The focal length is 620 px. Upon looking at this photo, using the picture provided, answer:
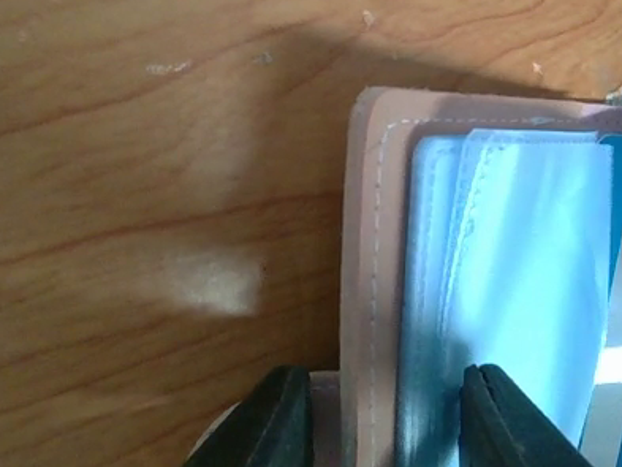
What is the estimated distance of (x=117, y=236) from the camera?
0.082 meters

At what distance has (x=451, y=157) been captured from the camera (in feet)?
0.280

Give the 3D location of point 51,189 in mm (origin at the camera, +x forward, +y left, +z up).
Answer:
(77, 31, 5)

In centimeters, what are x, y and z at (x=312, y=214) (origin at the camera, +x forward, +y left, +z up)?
(9.4, 0.0, 0.3)

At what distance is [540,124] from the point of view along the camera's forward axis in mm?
101

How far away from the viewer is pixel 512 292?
0.100 metres

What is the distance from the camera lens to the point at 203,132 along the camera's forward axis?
0.272 feet

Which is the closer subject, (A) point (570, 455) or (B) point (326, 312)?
(A) point (570, 455)

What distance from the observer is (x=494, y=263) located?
9.5 centimetres

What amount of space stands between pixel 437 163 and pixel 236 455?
0.145 ft

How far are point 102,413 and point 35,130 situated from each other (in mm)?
39

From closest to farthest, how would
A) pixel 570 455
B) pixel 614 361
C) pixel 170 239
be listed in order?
pixel 570 455, pixel 170 239, pixel 614 361

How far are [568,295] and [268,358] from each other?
0.055 metres

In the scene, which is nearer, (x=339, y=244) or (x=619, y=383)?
(x=339, y=244)

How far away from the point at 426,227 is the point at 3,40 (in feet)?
0.185

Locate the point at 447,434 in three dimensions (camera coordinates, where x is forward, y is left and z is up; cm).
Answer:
(9.6, -2.1, -3.1)

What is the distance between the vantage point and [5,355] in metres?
0.080

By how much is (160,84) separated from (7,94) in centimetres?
1.7

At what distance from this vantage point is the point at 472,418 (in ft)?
0.279

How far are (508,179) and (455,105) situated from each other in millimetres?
14

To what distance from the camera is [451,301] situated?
91 mm

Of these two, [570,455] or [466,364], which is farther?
[466,364]

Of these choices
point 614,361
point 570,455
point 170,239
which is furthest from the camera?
point 614,361
